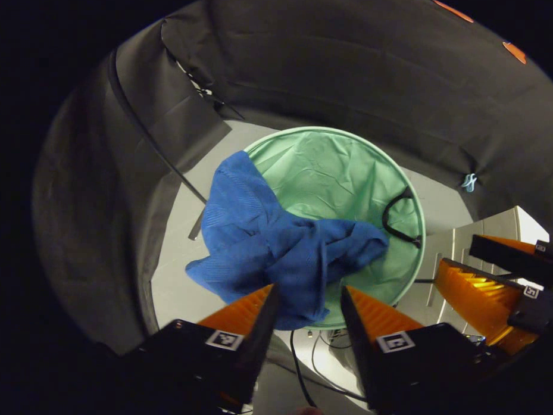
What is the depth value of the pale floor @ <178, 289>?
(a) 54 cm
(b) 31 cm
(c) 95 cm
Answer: a
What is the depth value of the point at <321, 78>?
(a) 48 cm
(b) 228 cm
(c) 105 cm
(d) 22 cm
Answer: a
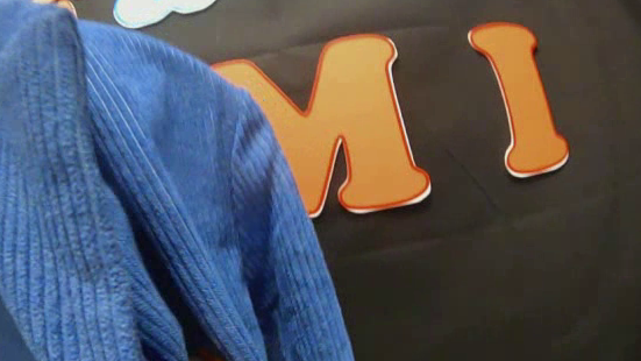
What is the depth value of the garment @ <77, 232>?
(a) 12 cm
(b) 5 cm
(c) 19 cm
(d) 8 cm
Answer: d
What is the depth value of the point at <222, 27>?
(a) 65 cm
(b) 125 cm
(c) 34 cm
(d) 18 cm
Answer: a
